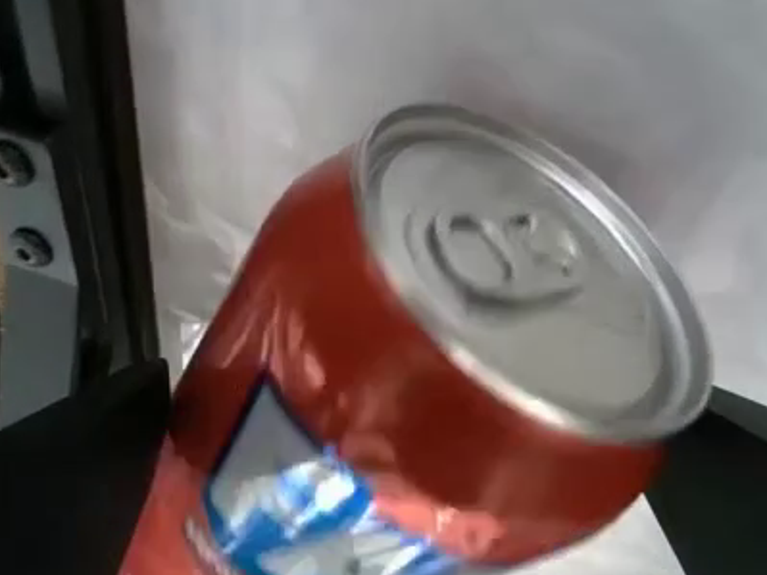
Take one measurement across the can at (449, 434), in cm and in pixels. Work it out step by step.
Actual span ≈ 5.8 cm
Opposite edges: (218, 312), (610, 520)
Apparent span = √((610 - 218)² + (520 - 312)²) = 444 px
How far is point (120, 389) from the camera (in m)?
0.090
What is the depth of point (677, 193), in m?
0.098
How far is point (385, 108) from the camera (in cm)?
10.4
